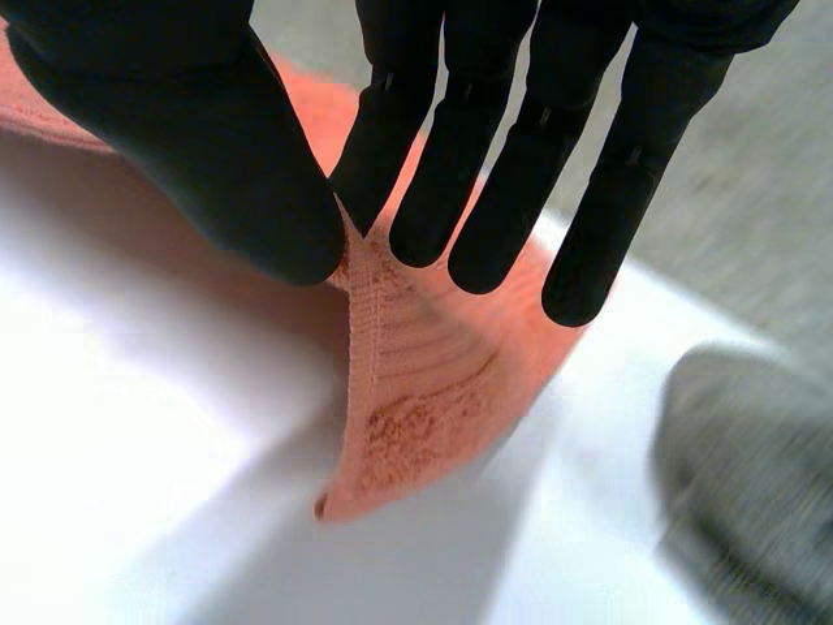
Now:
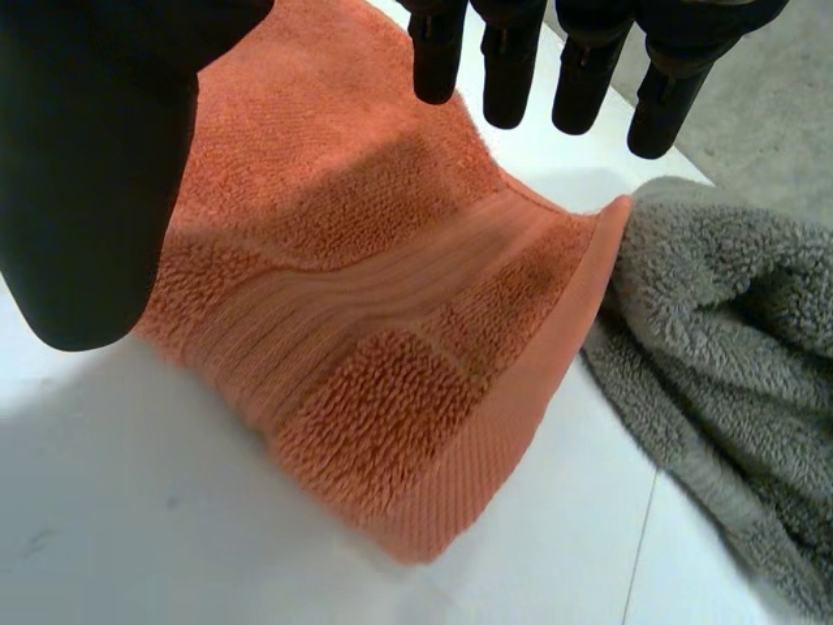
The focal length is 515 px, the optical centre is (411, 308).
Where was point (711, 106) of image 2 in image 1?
[707, 255]
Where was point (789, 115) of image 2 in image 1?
[783, 254]
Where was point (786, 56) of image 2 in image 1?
[763, 207]
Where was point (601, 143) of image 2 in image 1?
[623, 318]
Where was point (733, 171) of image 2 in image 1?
[746, 308]
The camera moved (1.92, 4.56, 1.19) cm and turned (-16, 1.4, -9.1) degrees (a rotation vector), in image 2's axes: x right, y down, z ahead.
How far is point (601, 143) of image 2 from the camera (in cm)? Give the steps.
Match in image 1: (623, 318)
Lens distortion: small
Without the rotation = (623, 318) rotated by (16, -1.4, 9.1) degrees = (621, 206)
Shift in y = 206 − 143 = 63 px
Pixels from centre = 206 − 308 = -102 px
Depth = (focal length × move down − pixels from centre × move ahead) ÷ shift = (515 × 4.56 − (-102) × 1.19) ÷ 63 = (2348.4 − (-121.38)) ÷ 63 = 2469.78 ÷ 63 = 39.2 cm
